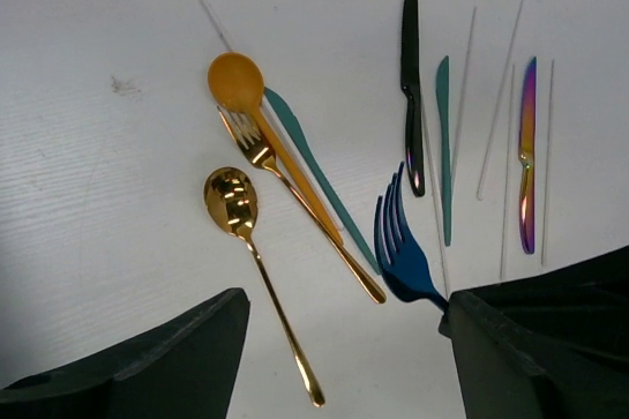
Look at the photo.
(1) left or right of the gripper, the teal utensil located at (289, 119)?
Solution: left
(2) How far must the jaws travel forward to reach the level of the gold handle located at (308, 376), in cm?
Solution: 7.4cm
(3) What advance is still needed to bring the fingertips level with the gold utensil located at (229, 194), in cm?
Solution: 15.8cm
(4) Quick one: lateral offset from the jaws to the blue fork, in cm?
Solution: right 2.0cm
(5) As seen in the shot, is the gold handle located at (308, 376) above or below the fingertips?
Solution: below
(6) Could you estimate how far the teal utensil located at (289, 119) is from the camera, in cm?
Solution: 37.4cm
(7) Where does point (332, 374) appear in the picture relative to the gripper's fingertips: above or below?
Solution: below
